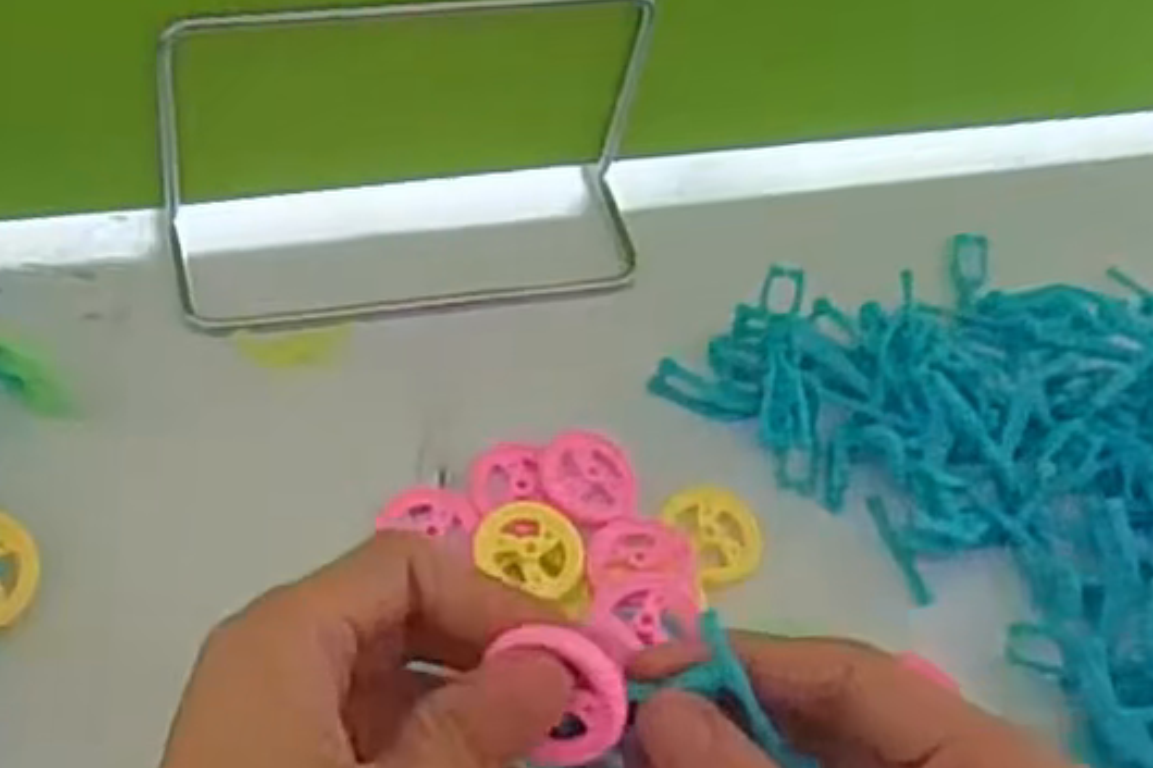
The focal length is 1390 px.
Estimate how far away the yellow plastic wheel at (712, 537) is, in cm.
39.8
